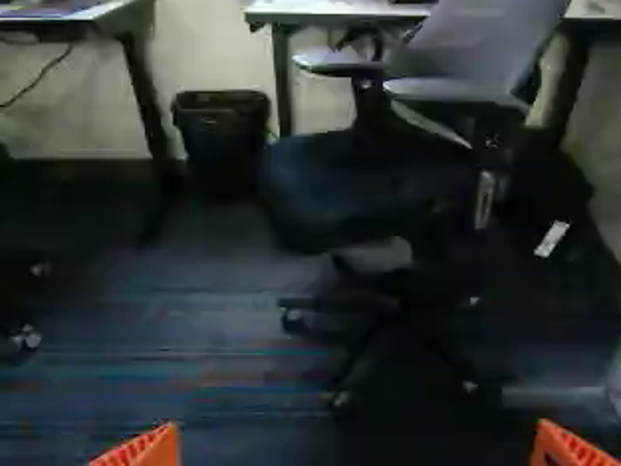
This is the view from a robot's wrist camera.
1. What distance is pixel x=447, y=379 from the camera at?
1.24 meters
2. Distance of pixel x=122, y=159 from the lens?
2.44 meters
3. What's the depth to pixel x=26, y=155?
2.45 meters
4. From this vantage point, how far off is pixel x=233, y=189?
2.20 meters
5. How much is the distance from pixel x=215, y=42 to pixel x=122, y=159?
0.72 meters
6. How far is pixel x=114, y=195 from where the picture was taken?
2.28 meters
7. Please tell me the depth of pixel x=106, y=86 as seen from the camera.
2.28 meters
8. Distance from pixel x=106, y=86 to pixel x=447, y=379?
1.92 meters
